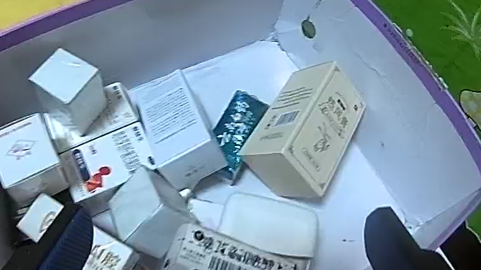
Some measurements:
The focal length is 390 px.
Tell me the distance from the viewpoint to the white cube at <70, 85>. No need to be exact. 24 cm
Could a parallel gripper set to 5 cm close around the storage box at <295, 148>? Nope
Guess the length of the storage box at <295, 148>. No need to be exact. 10 cm
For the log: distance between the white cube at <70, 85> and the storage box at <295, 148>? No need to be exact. 15 cm
